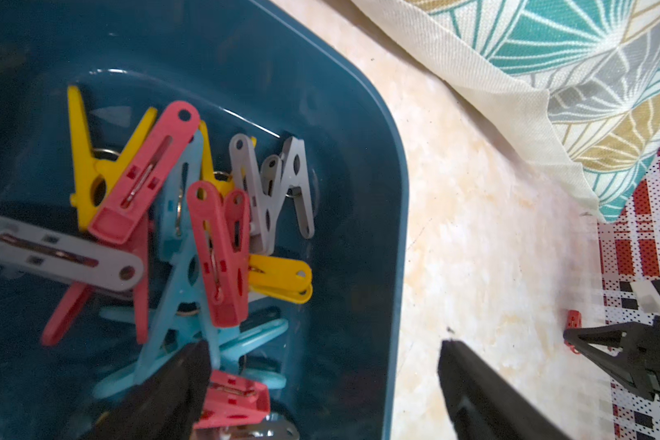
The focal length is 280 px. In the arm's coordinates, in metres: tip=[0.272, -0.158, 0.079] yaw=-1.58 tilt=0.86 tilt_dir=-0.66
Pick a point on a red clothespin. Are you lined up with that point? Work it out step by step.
Red clothespin: at (218, 218)
Going straight down, the gripper lands at: (258, 323)
Gap right in the picture ≈ -0.030 m
Gap up in the picture ≈ 0.045 m
Picture right, in the arm's axes = (cos(yaw), sin(yaw)) = (cos(-1.58), sin(-1.58)) = (-0.009, -1.000)
Picture up, in the arm's axes = (-sin(yaw), cos(yaw)) = (1.000, -0.009)
Move = gap right × picture right + gap up × picture up = -0.030 × (-0.009, -1.000) + 0.045 × (1.000, -0.009) = (0.045, 0.030) m
Target = tip + move = (0.272, -0.158) + (0.045, 0.030) = (0.317, -0.128) m
Length of the move = √(0.045² + 0.030²) = 0.054 m
Lined up (within 0.02 m)? 0.054 ≥ 0.02, so no
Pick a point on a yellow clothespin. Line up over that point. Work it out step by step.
Yellow clothespin: at (279, 277)
Going straight down, the gripper lands at: (258, 323)
Gap right in the picture ≈ -0.001 m
Gap up in the picture ≈ 0.023 m
Picture right, in the arm's axes = (cos(yaw), sin(yaw)) = (cos(-1.58), sin(-1.58)) = (-0.009, -1.000)
Picture up, in the arm's axes = (-sin(yaw), cos(yaw)) = (1.000, -0.009)
Move = gap right × picture right + gap up × picture up = -0.001 × (-0.009, -1.000) + 0.023 × (1.000, -0.009) = (0.023, 0.001) m
Target = tip + move = (0.272, -0.158) + (0.023, 0.001) = (0.295, -0.157) m
Length of the move = √(0.023² + 0.001²) = 0.023 m
Lined up before the move (within 0.02 m)? 0.023 ≥ 0.02, so no
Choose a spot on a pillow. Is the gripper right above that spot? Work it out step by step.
Pillow: at (563, 41)
Going straight down, the gripper lands at: (258, 323)
Gap right in the picture ≈ 0.136 m
Gap up in the picture ≈ 0.145 m
Picture right, in the arm's axes = (cos(yaw), sin(yaw)) = (cos(-1.58), sin(-1.58)) = (-0.009, -1.000)
Picture up, in the arm's axes = (-sin(yaw), cos(yaw)) = (1.000, -0.009)
Move = gap right × picture right + gap up × picture up = 0.136 × (-0.009, -1.000) + 0.145 × (1.000, -0.009) = (0.144, -0.137) m
Target = tip + move = (0.272, -0.158) + (0.144, -0.137) = (0.416, -0.295) m
Length of the move = √(0.144² + (-0.137)²) = 0.199 m
Lined up (within 0.02 m)? 0.199 ≥ 0.02, so no
